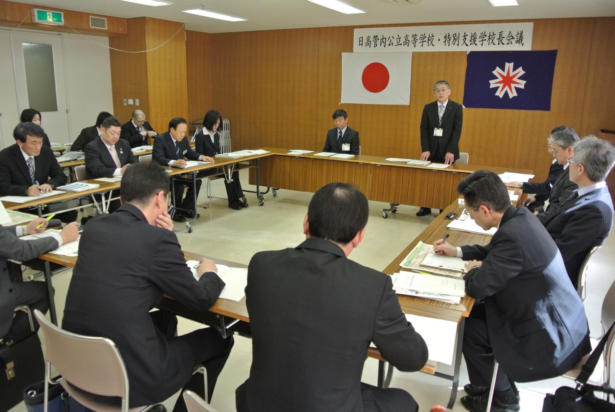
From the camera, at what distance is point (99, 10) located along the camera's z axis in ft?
23.5

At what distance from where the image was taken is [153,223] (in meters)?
1.98

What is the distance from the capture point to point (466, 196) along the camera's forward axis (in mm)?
2152

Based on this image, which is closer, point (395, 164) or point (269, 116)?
point (395, 164)

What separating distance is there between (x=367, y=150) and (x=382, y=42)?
6.36 feet

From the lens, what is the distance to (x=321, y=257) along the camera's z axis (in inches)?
52.5

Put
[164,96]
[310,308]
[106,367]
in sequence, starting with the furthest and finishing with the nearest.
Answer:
1. [164,96]
2. [106,367]
3. [310,308]

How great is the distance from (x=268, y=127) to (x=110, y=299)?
824 cm

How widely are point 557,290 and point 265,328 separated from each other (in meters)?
1.33

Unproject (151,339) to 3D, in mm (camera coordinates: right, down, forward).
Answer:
(-591, 502, 1730)

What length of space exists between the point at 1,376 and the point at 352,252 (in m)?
3.09

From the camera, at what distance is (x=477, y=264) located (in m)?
2.28

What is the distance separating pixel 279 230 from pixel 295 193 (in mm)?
2012

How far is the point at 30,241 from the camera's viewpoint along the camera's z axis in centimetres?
243

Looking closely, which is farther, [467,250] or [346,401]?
[467,250]

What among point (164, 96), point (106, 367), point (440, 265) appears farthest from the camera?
point (164, 96)

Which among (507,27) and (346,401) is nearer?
(346,401)

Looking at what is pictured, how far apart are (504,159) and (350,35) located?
138 inches

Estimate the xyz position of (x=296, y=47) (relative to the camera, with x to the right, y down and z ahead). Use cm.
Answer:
(-22, -310, 898)

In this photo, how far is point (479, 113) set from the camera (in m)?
7.54

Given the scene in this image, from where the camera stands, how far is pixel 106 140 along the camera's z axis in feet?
15.5

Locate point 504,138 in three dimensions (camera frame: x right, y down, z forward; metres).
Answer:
(3.20, -1.10, 7.43)

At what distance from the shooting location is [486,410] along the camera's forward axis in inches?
88.1
